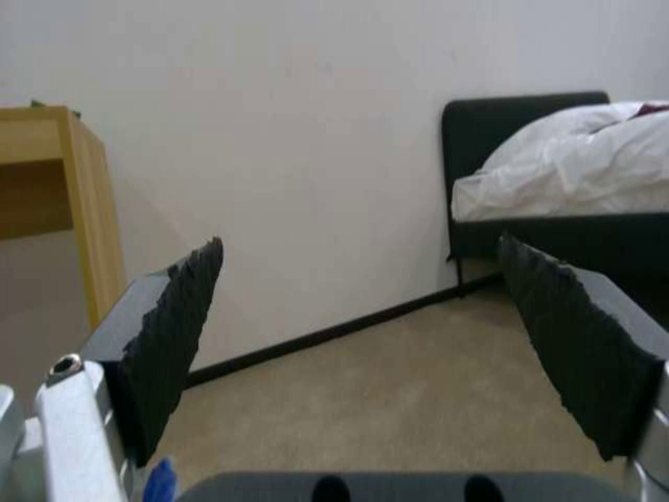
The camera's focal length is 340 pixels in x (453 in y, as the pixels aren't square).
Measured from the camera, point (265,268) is 1578 mm away.
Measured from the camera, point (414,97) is 1873 mm away.
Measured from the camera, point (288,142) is 1615 mm away.
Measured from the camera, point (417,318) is 1743 mm away.
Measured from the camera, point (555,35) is 2285 mm away.
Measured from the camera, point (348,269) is 1730 mm away.
